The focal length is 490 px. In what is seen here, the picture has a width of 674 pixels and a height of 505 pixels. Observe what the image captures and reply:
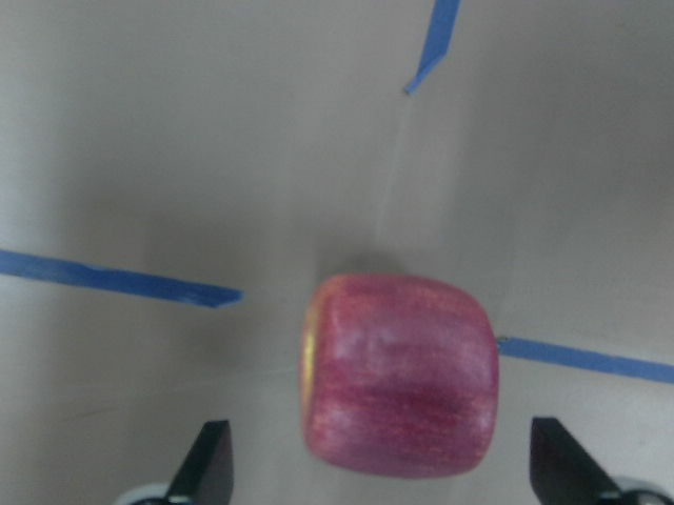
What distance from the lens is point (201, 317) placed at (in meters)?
0.210

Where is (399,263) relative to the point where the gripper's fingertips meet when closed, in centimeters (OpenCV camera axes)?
(1.4, -5.3, 5.5)

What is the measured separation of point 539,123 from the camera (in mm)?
208

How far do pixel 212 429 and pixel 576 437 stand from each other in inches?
7.84

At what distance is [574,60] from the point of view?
0.203 m

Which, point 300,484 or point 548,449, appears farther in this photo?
point 300,484

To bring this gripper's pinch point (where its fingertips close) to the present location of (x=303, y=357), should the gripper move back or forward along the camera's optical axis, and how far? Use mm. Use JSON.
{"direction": "forward", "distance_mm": 26}

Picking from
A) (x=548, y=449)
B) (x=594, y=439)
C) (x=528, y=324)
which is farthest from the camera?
(x=594, y=439)

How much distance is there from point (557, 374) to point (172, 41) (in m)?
0.226

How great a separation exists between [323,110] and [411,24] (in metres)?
0.047

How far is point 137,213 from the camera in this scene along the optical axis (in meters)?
0.195

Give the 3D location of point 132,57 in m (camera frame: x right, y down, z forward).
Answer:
(-0.077, -0.073, 0.181)

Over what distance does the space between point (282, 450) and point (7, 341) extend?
5.03 inches

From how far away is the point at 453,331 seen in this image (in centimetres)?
16.4

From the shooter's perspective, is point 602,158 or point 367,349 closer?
point 367,349

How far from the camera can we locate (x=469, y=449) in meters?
0.160

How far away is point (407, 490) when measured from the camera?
24.6 centimetres

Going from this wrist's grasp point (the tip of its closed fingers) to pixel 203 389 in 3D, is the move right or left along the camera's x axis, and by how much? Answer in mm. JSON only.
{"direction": "left", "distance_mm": 73}

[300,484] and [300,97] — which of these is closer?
[300,97]

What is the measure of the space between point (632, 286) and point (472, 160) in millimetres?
103

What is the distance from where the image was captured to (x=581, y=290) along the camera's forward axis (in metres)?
0.230

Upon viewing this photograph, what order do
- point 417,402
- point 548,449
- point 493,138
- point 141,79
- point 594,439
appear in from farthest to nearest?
point 594,439
point 493,138
point 141,79
point 417,402
point 548,449

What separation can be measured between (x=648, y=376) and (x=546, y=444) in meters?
0.153

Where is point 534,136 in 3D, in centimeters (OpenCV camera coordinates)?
(8.3, -5.1, 20.9)

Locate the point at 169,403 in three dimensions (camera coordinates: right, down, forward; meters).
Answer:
(-0.076, 0.066, 0.217)

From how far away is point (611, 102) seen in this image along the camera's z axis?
20.9cm

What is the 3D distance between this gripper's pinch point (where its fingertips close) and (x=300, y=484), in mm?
99
